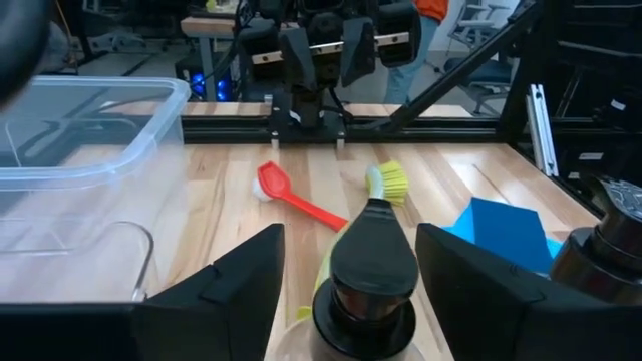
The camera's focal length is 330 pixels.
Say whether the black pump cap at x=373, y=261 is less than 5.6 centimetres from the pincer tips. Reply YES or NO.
YES
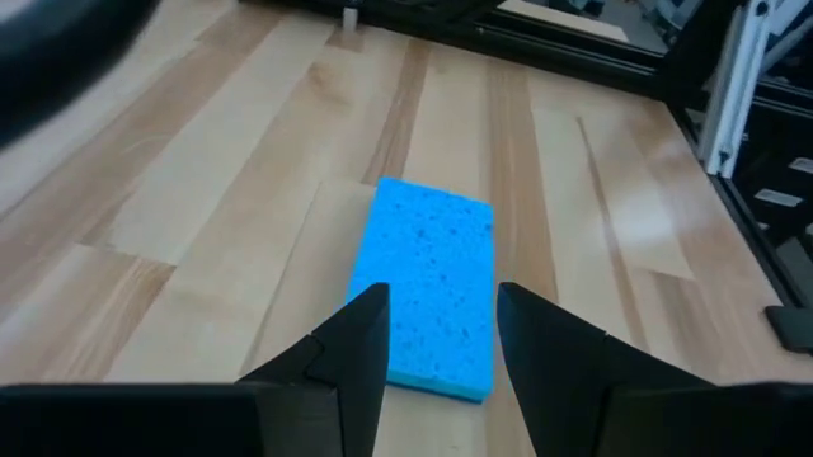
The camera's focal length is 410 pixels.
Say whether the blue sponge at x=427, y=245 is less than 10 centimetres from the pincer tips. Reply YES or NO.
YES
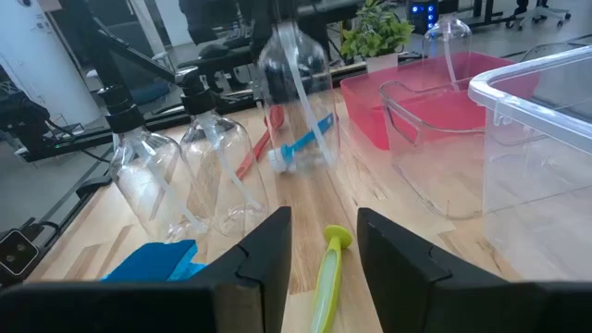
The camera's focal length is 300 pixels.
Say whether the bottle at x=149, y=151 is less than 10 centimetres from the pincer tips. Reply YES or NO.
NO
